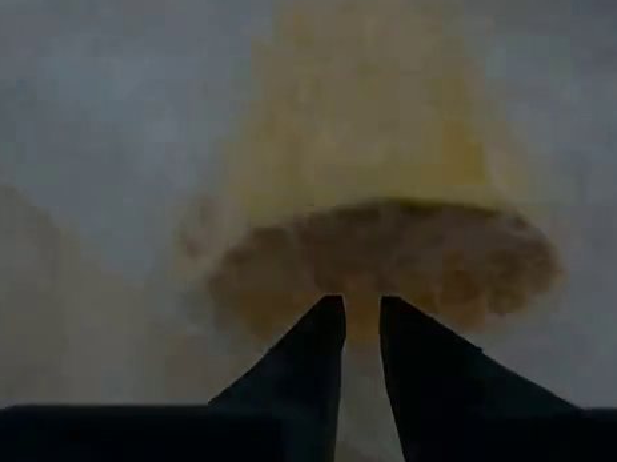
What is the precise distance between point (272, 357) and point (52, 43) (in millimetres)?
194

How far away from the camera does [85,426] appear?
3.4 cm

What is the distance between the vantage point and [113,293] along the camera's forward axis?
0.149 m

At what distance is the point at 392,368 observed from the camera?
0.283 ft

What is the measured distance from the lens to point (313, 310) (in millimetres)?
90

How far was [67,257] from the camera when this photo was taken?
0.152 m

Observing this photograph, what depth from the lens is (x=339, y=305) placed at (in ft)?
0.303

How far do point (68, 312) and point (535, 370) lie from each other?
6.42 inches

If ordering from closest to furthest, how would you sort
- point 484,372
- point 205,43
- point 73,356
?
point 484,372
point 73,356
point 205,43

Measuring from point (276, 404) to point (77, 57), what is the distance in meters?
0.194

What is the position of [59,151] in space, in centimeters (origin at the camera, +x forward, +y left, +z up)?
(17.0, 9.7, 3.1)

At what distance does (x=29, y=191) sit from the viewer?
0.530 feet

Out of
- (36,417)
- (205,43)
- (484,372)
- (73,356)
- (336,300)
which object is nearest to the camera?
(36,417)

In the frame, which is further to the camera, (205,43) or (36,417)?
(205,43)

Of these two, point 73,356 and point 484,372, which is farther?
point 73,356

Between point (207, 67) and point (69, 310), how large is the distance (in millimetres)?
118

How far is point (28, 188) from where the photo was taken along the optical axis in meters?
0.162

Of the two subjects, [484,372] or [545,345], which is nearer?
[484,372]

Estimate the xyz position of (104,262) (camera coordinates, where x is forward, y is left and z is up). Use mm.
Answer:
(153, 72, -11)

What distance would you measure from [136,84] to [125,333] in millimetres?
108

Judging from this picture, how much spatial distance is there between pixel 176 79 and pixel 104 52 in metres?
0.035

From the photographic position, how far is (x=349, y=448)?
5.30 inches

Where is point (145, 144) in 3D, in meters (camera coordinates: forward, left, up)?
(0.176, 0.066, 0.035)
